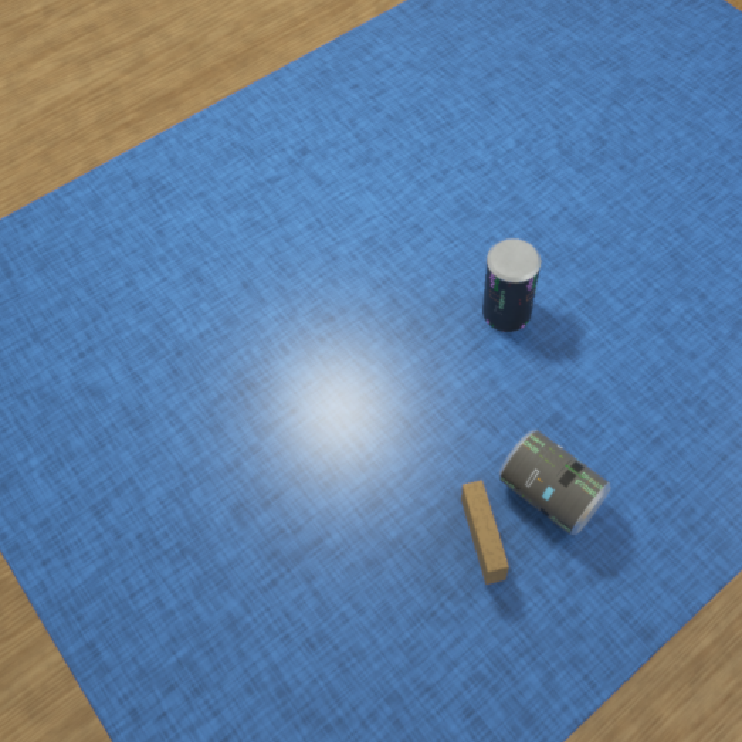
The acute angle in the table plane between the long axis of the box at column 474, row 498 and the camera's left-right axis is 78°.
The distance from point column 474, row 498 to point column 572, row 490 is 4.3 inches.
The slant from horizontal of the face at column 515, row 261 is 0°.
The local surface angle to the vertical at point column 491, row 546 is 90°.
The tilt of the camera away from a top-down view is 30°.
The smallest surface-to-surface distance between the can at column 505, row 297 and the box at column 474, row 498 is 9.1 inches.
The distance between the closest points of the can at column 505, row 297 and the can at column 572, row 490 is 6.5 inches.
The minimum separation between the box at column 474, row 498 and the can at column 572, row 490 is 0.9 inches.
